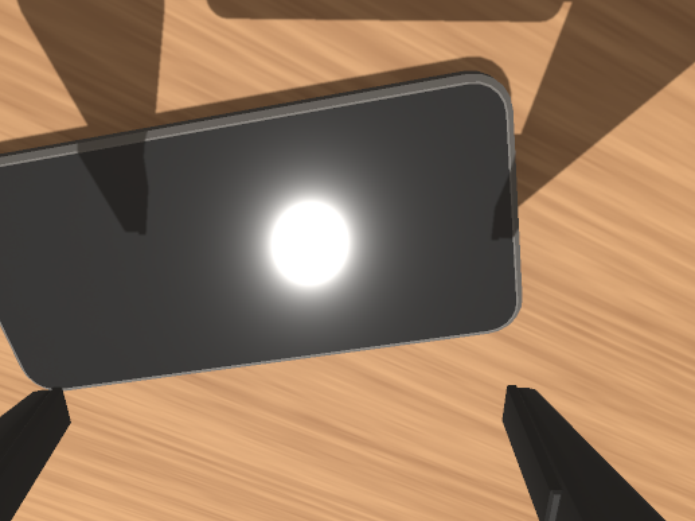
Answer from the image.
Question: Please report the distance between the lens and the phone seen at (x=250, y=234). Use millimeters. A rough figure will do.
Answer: 153

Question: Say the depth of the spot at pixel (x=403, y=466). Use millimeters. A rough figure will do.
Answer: 196

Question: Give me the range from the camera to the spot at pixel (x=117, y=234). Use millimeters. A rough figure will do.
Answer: 154

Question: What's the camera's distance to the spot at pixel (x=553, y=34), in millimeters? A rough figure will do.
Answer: 140

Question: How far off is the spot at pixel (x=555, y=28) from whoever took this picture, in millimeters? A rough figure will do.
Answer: 140

